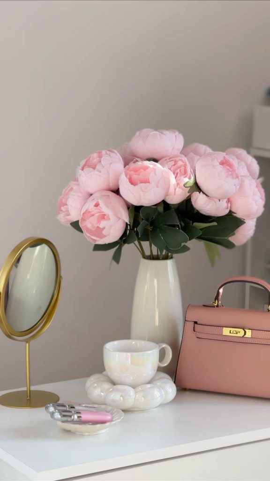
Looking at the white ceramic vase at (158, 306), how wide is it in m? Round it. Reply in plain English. It measures about 0.1m.
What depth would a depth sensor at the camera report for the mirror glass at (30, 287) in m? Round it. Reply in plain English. The camera is 1.6m from the mirror glass at (30, 287).
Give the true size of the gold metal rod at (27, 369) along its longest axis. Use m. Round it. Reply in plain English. 0.1m, roughly.
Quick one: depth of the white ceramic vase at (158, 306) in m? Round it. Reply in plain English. It's roughly 1.7m from the lens.
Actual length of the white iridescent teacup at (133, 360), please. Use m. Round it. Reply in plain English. It measures roughly 0.1m.
